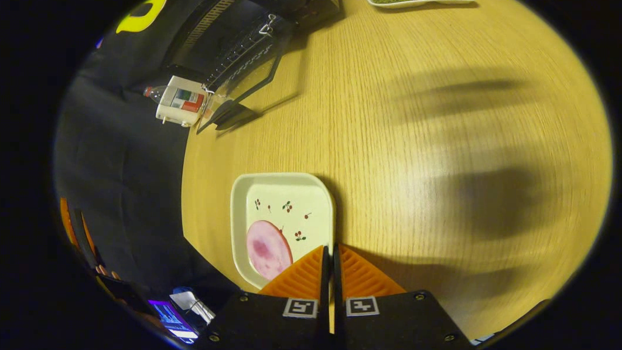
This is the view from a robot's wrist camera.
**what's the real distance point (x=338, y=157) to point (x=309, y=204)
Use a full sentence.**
A straight line from point (x=338, y=157) to point (x=309, y=204) would be 2.2 in long.

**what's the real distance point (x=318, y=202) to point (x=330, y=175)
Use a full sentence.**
A straight line from point (x=318, y=202) to point (x=330, y=175) would be 1.2 in long.

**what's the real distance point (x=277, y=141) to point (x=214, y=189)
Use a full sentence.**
A straight line from point (x=277, y=141) to point (x=214, y=189) would be 8.2 in long.

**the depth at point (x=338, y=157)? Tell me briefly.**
The picture puts point (x=338, y=157) at a depth of 6.3 in.

